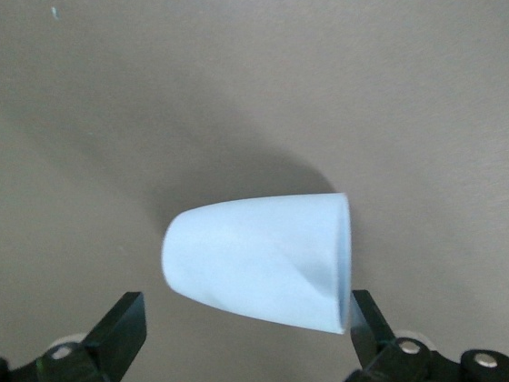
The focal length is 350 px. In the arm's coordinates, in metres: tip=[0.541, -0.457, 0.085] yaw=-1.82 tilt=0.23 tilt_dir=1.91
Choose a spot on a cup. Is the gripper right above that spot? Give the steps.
Cup: at (258, 263)
Where the gripper would land: (256, 294)
Error right in the image ≈ 0.001 m
Error up in the image ≈ 0.017 m
Image right, in the arm's axes = (cos(yaw), sin(yaw)) = (cos(-1.82), sin(-1.82)) = (-0.247, -0.969)
Image up, in the arm's axes = (-sin(yaw), cos(yaw)) = (0.969, -0.247)
Move = error right × image right + error up × image up = 0.001 × (-0.247, -0.969) + 0.017 × (0.969, -0.247) = (0.016, -0.005) m
New position = tip + move = (0.541, -0.457) + (0.016, -0.005) = (0.557, -0.462) m
Distance to move = √(0.016² + (-0.005)²) = 0.017 m
Lined up (within 0.02 m)? 0.017 < 0.02, so yes
